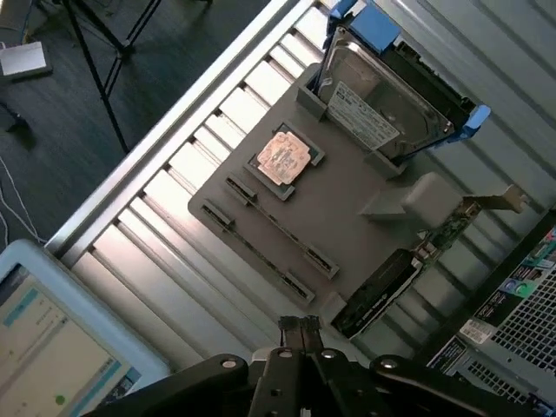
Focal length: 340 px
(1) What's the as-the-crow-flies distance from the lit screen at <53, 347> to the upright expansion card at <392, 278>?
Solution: Roughly 32.8 centimetres in a straight line.
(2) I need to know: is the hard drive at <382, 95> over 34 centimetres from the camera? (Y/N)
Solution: N.
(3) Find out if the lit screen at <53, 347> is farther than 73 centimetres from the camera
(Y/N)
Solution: N.
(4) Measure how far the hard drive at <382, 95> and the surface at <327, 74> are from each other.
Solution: Around 6.0 centimetres.
